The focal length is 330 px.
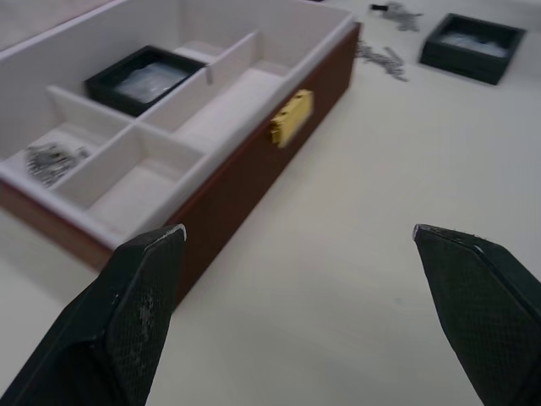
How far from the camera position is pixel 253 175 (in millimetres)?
176

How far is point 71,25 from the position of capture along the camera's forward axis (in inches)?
8.83

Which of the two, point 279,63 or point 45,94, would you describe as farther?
point 279,63

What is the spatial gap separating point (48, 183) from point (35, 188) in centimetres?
7.8

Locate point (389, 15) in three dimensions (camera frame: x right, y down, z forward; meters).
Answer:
(0.128, -0.200, 0.356)

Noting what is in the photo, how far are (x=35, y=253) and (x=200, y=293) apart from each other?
93 mm

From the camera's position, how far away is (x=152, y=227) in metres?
0.124

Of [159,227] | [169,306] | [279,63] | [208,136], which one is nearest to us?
[169,306]

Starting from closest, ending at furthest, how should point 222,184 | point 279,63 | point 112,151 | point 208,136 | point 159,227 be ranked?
1. point 159,227
2. point 222,184
3. point 112,151
4. point 208,136
5. point 279,63

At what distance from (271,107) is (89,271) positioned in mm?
125

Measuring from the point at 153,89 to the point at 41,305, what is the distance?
0.525 ft

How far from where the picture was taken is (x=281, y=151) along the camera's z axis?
198mm

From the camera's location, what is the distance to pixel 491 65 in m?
0.266

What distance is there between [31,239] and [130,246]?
0.147m

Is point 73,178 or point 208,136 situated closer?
point 73,178

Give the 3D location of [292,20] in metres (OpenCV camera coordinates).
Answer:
(0.016, -0.137, 0.252)

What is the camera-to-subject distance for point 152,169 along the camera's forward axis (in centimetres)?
20.9

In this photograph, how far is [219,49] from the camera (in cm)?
30.1

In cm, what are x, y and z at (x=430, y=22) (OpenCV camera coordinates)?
(16.8, -18.7, 34.5)

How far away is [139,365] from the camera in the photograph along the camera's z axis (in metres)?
0.066

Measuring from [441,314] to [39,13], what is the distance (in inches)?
11.58

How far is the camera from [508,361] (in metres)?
0.062

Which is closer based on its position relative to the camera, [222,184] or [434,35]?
[222,184]
